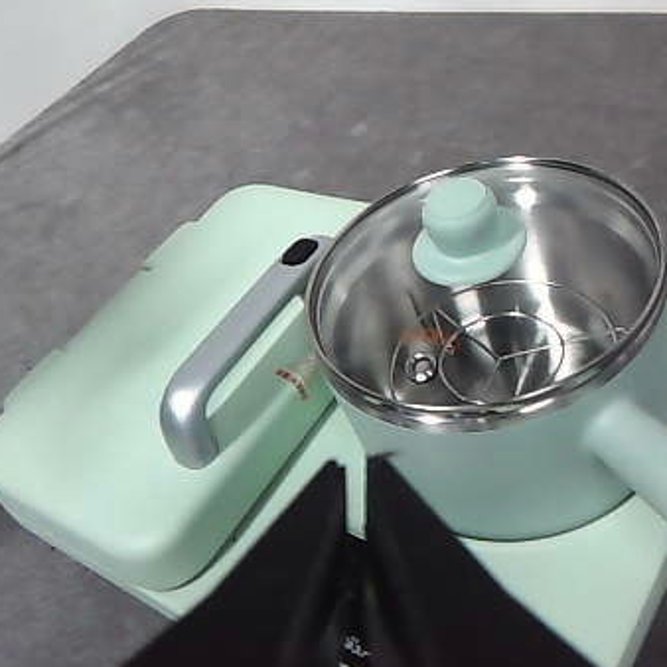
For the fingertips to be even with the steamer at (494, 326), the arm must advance 0.250 m.
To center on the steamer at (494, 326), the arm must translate right.
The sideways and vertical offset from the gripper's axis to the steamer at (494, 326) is 0.062 m to the right and 0.089 m down.
